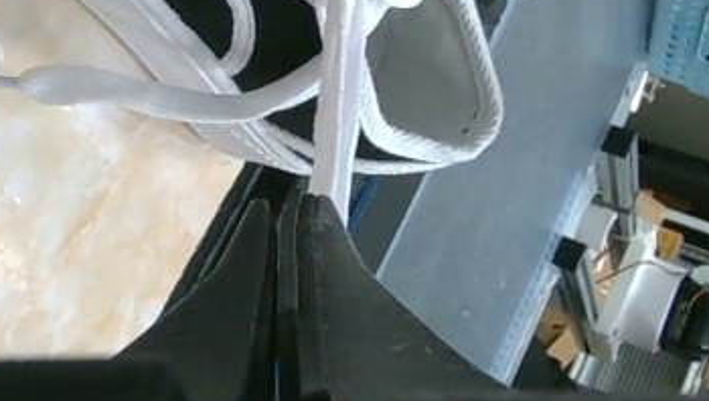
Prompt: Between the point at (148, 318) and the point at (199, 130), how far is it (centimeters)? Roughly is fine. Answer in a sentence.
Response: The actual distance between the point at (199, 130) and the point at (148, 318) is close to 7 cm.

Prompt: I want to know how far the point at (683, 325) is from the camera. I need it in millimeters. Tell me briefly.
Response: The point at (683, 325) is at a depth of 1073 mm.

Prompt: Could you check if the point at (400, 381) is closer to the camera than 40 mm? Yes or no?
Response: No

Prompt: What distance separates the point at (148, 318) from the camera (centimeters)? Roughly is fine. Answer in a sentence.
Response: Along the camera's viewing axis, the point at (148, 318) is 31 cm out.

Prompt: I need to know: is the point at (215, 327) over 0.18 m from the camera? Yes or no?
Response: No

